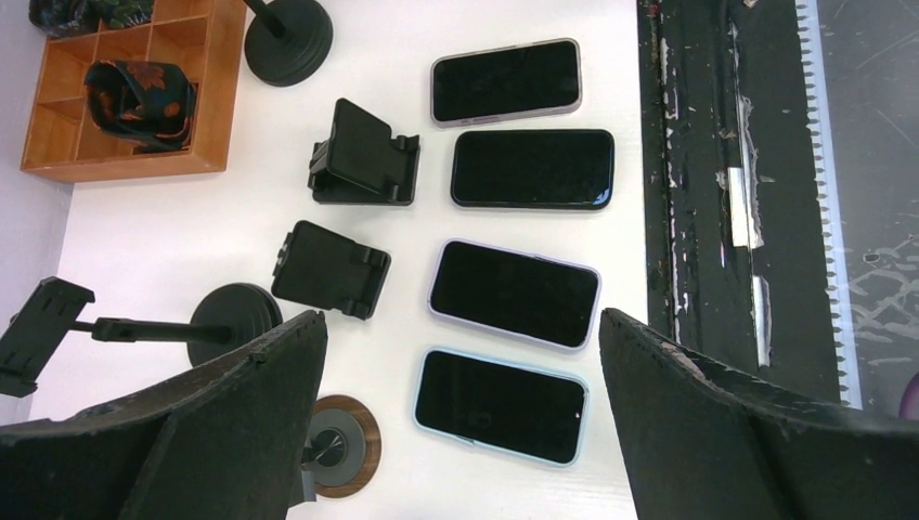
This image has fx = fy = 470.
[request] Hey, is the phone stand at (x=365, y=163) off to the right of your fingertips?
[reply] No
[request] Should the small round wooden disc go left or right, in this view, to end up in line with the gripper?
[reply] Right
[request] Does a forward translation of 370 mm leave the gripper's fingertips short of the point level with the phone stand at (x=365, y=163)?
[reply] No
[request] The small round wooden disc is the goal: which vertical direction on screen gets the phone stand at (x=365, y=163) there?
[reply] Down
